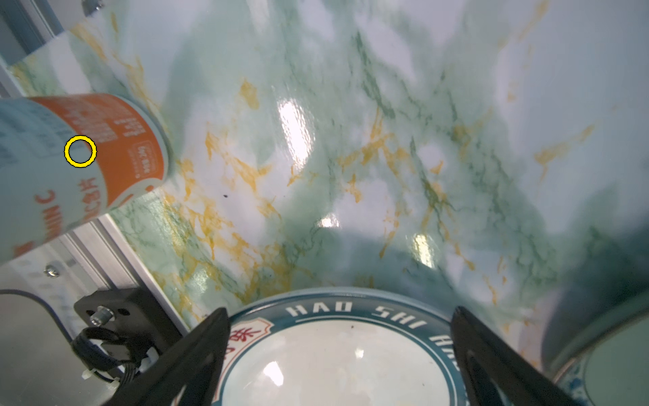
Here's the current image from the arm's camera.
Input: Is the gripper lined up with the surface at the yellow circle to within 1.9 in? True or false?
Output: false
